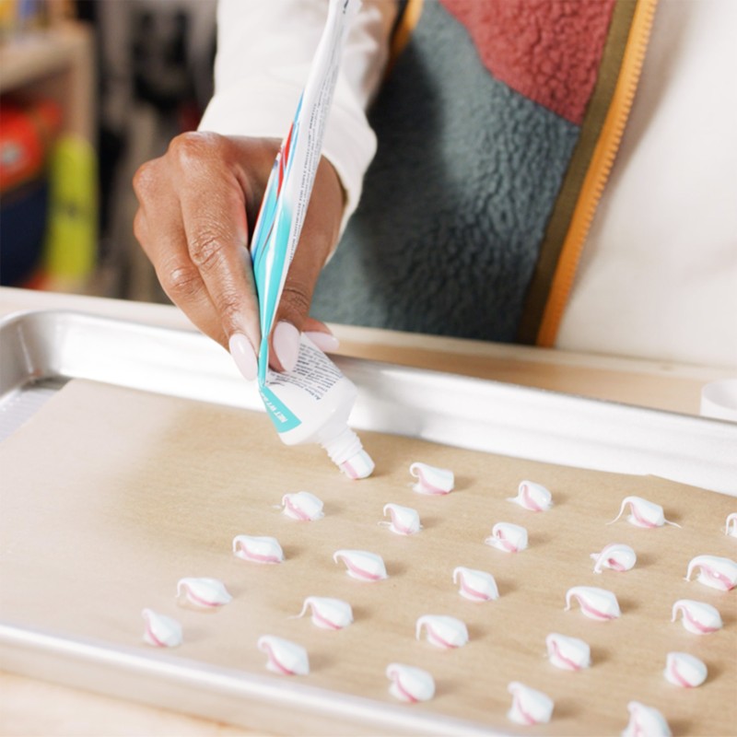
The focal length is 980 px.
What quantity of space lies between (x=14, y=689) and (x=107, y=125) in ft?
4.71

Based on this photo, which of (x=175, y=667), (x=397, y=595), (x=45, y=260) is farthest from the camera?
(x=45, y=260)

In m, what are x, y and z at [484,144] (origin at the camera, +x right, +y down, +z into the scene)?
(0.08, -0.15, 0.67)

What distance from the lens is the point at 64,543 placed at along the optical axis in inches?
15.5

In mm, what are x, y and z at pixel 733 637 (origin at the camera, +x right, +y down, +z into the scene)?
(136, 100, 364)

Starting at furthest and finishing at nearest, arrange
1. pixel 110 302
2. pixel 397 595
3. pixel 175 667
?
pixel 110 302 > pixel 397 595 > pixel 175 667

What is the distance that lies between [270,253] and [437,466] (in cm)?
13

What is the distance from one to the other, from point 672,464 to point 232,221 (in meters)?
0.24

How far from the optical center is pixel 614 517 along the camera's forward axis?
0.43 m

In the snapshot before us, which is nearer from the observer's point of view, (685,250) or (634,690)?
(634,690)

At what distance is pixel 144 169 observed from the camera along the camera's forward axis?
512mm

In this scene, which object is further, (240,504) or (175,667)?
(240,504)

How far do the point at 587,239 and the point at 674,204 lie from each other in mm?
63

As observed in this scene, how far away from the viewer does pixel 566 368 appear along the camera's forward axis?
1.94 feet

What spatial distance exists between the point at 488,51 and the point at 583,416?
12.1 inches

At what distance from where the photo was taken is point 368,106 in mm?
747

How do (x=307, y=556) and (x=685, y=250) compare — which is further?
(x=685, y=250)

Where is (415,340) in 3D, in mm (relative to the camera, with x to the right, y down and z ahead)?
(30, -18, 615)

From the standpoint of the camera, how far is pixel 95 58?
159 centimetres

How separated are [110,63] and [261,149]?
4.03 ft

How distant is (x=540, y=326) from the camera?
690 mm

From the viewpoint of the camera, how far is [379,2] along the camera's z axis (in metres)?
0.74

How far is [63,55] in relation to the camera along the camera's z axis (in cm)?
144
